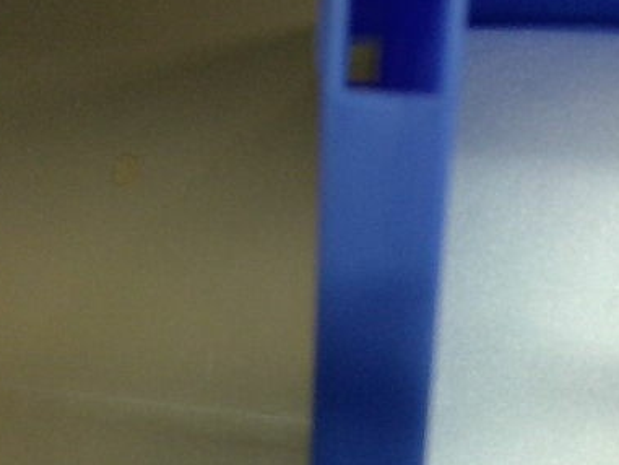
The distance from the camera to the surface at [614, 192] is 20.4cm.
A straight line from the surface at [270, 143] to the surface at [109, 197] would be 4.9cm long.
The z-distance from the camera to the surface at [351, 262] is 8.3cm.
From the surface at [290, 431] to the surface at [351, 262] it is 15.3cm.
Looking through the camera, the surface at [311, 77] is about 20.7cm away.
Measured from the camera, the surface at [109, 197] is 21.6cm away.
